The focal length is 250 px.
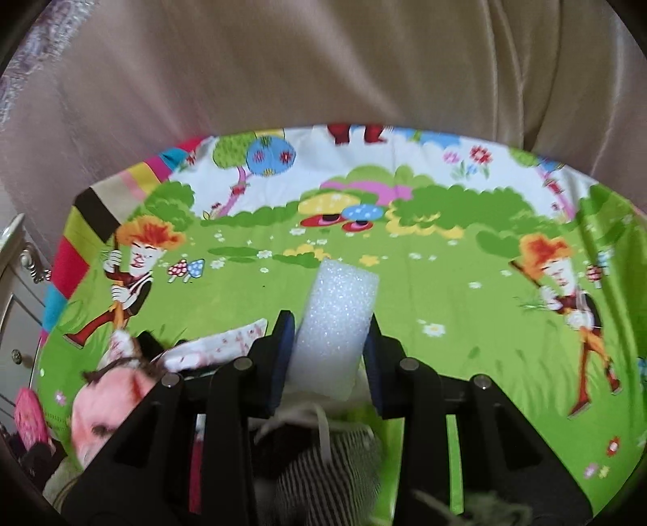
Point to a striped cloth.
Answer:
(323, 465)

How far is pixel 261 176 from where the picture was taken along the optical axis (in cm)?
44.0

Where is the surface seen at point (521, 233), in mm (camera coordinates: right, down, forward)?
(279, -27, 278)

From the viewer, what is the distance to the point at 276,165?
0.441 m

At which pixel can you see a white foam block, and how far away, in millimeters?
(338, 319), 105 millimeters

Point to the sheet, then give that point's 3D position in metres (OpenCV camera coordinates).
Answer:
[445,284], at (0.124, 0.034, 0.239)

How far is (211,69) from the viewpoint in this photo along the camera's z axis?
0.302m

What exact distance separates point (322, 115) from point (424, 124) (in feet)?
0.593

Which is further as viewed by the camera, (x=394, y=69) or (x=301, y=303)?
(x=394, y=69)

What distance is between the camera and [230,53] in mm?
277

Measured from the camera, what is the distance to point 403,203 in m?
0.344

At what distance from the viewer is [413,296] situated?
0.234m

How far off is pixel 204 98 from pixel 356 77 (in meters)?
0.276

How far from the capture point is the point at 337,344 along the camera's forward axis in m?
0.101

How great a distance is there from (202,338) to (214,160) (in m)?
0.400

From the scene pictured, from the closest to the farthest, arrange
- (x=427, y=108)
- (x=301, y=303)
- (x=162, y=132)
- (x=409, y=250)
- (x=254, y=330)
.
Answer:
(x=254, y=330), (x=301, y=303), (x=409, y=250), (x=427, y=108), (x=162, y=132)

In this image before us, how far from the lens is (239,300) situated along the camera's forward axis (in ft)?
0.822

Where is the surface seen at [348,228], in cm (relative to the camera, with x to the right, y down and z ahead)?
(2.7, -3.0, 31.7)

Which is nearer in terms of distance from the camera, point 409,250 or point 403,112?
point 409,250

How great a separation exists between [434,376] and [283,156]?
443mm
